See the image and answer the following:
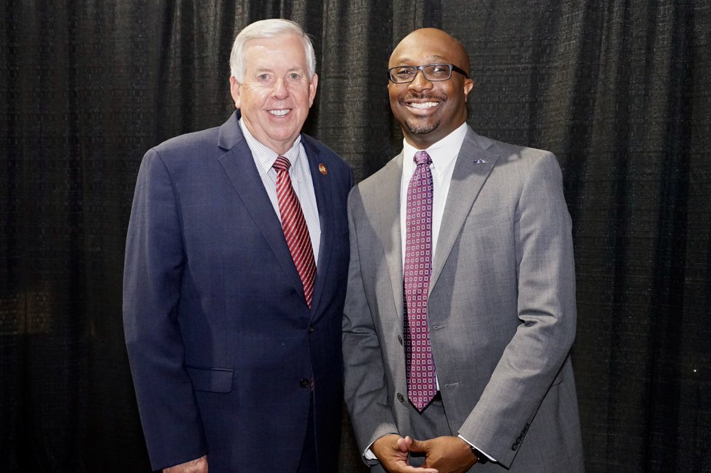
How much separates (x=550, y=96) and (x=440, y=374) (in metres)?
1.33

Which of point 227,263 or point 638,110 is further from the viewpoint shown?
point 638,110

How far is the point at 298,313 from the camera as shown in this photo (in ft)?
5.78

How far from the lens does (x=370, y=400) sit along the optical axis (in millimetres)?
1887

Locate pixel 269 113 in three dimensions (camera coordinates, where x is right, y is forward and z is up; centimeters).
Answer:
(-22, 182, 31)

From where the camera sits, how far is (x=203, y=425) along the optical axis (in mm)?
1739

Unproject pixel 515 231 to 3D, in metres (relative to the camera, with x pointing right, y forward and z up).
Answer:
(0.38, 1.73, 0.01)

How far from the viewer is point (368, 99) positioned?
275 centimetres

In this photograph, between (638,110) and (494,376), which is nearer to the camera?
(494,376)

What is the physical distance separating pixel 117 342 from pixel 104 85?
1096mm

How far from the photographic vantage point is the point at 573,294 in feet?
5.58

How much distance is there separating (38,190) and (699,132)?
260 centimetres

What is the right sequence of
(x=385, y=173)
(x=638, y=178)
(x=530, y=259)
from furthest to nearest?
(x=638, y=178) → (x=385, y=173) → (x=530, y=259)

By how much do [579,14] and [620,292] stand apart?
0.99 metres

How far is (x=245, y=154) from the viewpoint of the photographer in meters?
1.79

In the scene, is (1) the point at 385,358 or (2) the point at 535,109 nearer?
(1) the point at 385,358

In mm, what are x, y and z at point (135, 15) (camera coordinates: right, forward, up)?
(-923, 3024, 930)

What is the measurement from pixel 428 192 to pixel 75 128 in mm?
1879

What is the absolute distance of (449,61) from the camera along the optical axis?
1.89 m

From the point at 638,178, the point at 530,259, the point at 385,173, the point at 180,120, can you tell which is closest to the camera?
the point at 530,259

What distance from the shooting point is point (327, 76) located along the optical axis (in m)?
2.82

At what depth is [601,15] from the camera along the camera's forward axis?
2.58m

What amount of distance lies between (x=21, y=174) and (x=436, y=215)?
2.06 metres
